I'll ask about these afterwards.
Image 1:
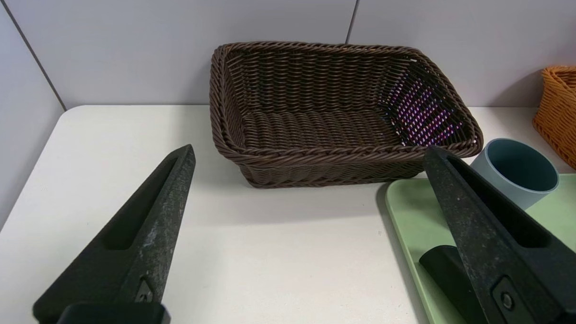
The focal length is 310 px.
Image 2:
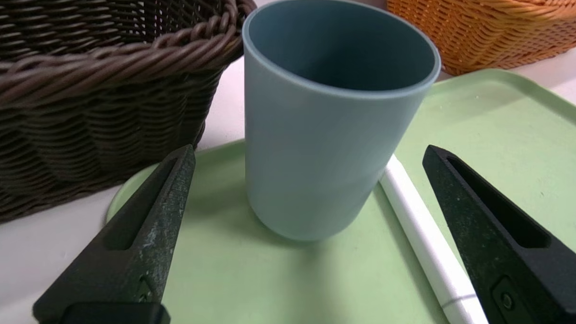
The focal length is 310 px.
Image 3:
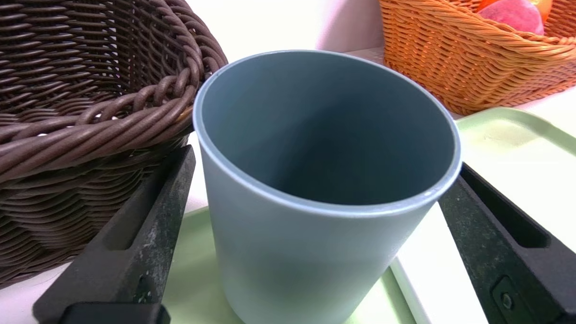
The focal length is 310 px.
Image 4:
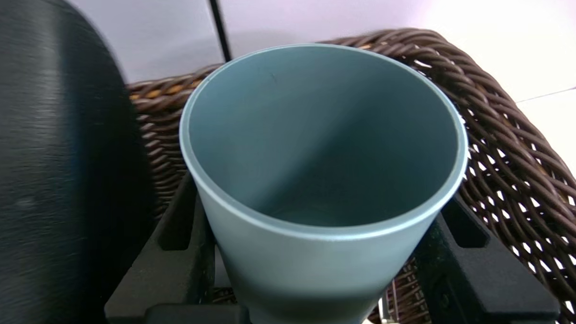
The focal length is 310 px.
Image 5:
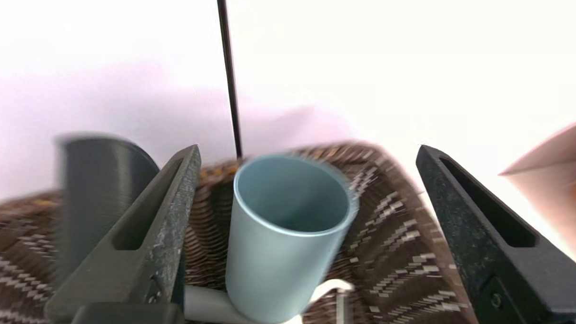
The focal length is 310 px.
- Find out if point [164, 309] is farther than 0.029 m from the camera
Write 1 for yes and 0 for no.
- 1
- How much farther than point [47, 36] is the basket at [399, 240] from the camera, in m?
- Estimated 0.097 m.
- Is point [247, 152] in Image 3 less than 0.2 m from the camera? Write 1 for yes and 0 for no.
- 1
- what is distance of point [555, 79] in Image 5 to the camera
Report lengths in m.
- Close to 0.243 m.
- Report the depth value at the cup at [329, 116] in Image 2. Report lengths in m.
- The cup at [329, 116] in Image 2 sits about 0.095 m away.
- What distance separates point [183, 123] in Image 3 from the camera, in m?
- 0.099 m.
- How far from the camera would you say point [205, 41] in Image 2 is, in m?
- Its depth is about 0.117 m.
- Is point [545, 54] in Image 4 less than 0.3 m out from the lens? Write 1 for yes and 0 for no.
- 1
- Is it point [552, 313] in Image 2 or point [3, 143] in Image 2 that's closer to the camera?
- That would be point [552, 313] in Image 2.
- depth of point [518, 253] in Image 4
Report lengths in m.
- 0.136 m from the camera.
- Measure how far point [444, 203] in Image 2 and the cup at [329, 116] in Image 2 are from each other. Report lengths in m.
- approx 0.051 m
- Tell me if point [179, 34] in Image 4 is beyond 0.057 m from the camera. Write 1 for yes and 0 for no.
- 1
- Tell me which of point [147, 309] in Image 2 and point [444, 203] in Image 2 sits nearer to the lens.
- Point [147, 309] in Image 2 is nearer.
